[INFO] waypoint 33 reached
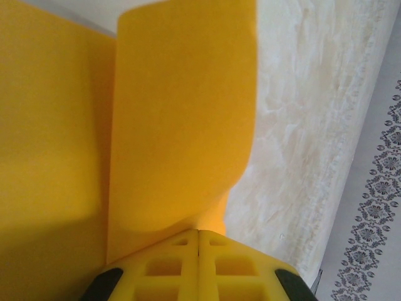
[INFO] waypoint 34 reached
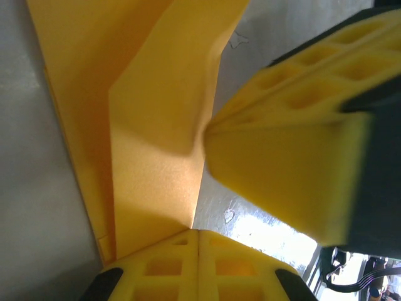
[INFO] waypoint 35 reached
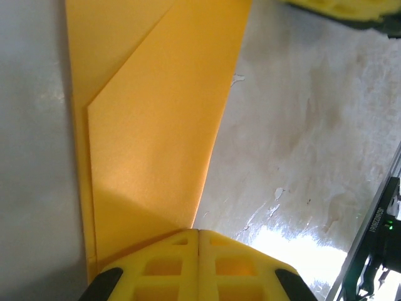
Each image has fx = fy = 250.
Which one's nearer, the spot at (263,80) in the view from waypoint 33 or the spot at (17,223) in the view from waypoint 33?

spot at (17,223) in the view from waypoint 33

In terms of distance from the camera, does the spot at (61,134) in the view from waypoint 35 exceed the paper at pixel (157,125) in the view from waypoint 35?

no

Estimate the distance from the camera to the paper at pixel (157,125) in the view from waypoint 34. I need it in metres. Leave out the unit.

0.068

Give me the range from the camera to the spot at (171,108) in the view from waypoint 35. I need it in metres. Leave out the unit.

0.085

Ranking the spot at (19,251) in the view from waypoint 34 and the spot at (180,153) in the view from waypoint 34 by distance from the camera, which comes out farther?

spot at (180,153) in the view from waypoint 34

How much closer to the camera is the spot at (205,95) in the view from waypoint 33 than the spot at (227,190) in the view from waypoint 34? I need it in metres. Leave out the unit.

0.043

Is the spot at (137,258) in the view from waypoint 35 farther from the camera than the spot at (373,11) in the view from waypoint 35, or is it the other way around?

spot at (373,11) in the view from waypoint 35

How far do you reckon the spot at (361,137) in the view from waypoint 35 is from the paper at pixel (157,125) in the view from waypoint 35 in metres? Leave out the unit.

0.230

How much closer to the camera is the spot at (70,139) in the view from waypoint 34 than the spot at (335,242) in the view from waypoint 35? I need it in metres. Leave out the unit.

0.159

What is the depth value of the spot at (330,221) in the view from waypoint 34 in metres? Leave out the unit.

0.054

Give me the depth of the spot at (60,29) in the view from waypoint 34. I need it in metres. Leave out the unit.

0.052

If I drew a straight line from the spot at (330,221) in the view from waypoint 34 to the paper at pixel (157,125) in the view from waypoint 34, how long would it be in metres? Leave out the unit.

0.048

